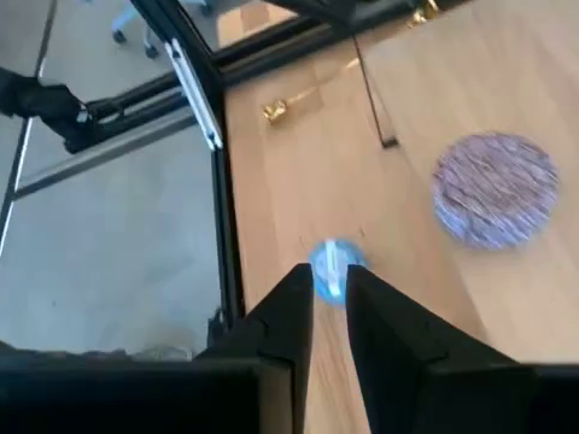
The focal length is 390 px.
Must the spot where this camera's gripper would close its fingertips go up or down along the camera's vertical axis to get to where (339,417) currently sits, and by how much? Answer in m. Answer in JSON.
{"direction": "down", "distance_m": 0.165}

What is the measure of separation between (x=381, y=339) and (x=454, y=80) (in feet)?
0.88

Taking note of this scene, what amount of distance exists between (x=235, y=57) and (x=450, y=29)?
0.38 meters

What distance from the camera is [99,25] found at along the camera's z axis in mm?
2641

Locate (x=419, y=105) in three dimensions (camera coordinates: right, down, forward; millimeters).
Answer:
(97, -84, 290)

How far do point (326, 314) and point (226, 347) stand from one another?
0.35 m

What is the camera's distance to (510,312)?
21.2 centimetres

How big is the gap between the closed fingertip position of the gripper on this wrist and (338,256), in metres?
0.27

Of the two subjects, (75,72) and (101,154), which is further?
(75,72)

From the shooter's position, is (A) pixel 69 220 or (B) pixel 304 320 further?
(A) pixel 69 220

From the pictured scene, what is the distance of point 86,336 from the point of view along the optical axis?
1561 millimetres

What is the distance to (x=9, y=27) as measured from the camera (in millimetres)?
3162

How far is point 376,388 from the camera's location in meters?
0.08

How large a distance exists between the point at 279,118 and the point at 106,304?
4.526 feet

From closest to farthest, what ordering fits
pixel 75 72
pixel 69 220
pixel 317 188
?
1. pixel 317 188
2. pixel 69 220
3. pixel 75 72

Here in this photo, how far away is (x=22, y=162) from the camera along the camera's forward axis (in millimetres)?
2273

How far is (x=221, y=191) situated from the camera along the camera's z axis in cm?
52.0

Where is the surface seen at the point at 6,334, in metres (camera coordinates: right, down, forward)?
(-1.241, 0.516, 1.728)

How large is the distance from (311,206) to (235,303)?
5.51 inches

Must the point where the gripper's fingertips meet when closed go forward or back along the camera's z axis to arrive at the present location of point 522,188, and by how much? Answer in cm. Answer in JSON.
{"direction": "forward", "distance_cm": 9.0}

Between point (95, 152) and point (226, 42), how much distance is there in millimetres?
1673

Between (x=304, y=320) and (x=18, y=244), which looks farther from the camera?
(x=18, y=244)

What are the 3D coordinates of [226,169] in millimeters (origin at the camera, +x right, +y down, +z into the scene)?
(-86, -65, 536)

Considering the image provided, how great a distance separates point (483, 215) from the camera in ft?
0.66

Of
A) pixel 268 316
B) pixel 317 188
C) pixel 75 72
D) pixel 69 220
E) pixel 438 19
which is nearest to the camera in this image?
pixel 268 316

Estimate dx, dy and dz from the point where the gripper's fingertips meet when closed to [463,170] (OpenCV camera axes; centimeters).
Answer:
(8.5, -4.4, 10.7)

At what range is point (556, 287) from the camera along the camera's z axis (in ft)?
0.69
